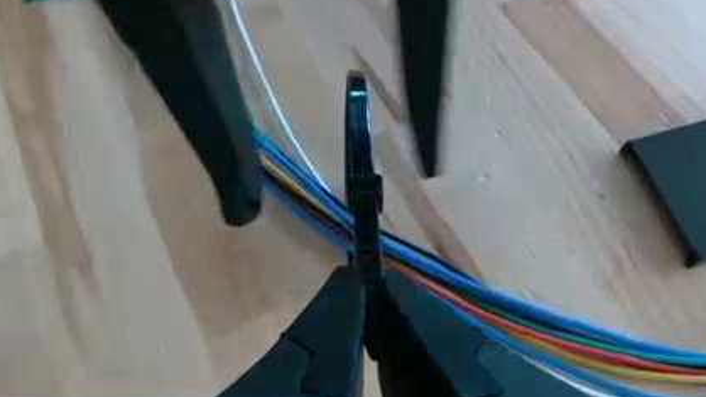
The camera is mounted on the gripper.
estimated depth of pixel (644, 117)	22.9 centimeters.
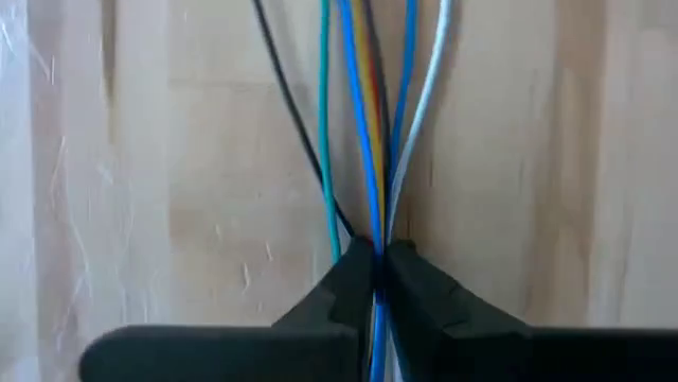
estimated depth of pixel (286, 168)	8.4 centimeters.
